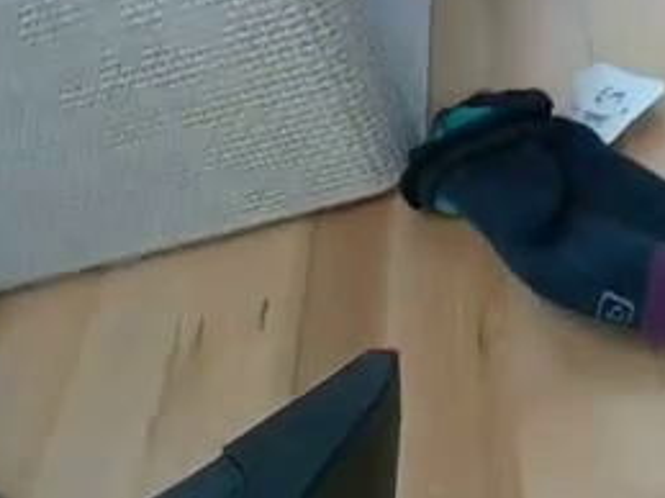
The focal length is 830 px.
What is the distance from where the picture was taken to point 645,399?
22.9 centimetres

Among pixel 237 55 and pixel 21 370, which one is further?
pixel 21 370

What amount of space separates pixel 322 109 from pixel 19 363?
0.166m

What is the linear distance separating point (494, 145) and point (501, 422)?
0.333 feet

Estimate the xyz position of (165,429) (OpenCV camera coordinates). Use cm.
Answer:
(-5.6, 6.3, 30.2)

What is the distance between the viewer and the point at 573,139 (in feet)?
0.950

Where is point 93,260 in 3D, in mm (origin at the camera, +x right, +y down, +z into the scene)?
(-98, 5, 375)

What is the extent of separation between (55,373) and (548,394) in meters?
0.201

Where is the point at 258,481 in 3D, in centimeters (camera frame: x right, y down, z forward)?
(-0.6, 1.9, 7.2)

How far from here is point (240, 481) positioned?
72 mm

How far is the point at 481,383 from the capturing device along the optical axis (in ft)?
0.847

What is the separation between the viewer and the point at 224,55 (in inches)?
11.29

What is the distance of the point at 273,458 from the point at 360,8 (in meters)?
0.231

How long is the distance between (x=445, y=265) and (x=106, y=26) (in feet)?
0.450

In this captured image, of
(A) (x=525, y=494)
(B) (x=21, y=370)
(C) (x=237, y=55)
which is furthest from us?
(B) (x=21, y=370)

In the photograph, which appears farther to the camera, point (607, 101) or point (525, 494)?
point (607, 101)

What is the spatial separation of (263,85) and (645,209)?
0.137 metres

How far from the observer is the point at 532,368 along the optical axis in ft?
0.831

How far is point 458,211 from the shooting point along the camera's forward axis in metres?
0.298

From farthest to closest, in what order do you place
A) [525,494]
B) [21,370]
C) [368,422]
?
[21,370] → [525,494] → [368,422]

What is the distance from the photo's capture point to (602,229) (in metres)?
0.250

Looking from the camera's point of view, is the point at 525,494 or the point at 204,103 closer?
the point at 525,494

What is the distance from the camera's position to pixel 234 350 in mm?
315
